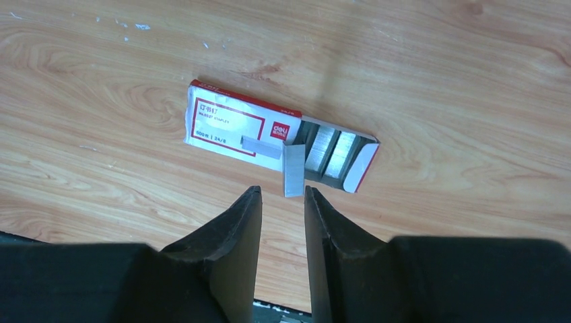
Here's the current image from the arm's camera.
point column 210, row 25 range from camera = 6.3 inches
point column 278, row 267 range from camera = 9.6 inches
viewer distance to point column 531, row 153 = 6.7 inches
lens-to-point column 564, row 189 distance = 7.1 inches
